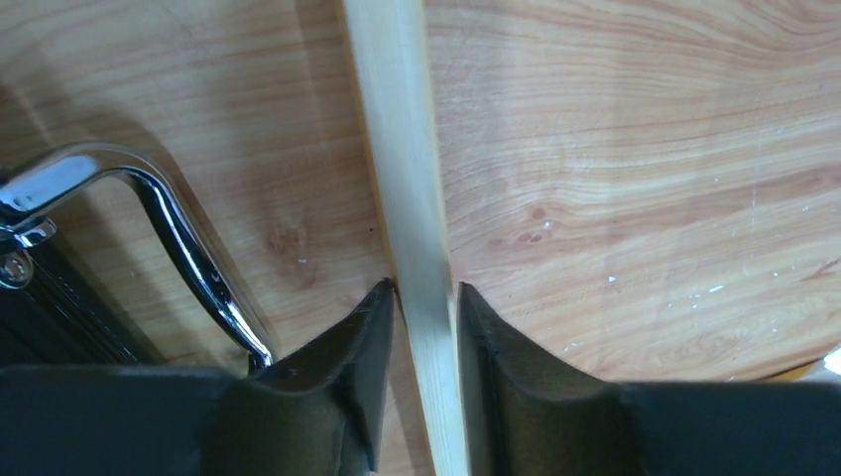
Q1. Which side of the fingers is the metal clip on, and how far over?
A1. 79 millimeters to the left

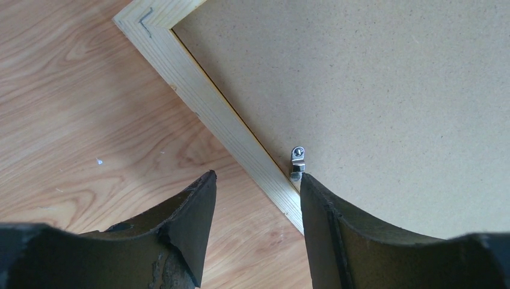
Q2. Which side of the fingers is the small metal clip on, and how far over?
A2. 25 millimeters to the right

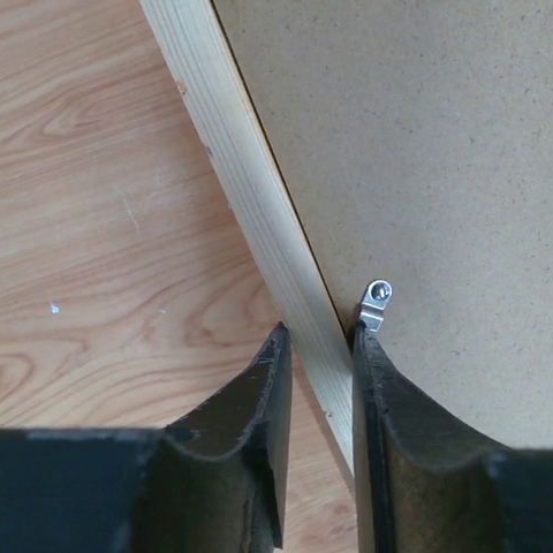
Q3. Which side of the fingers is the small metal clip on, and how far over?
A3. 16 millimeters to the right

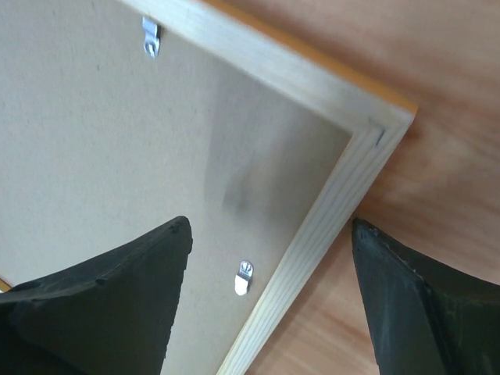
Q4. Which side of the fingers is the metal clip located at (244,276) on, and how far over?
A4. 17 millimeters to the left

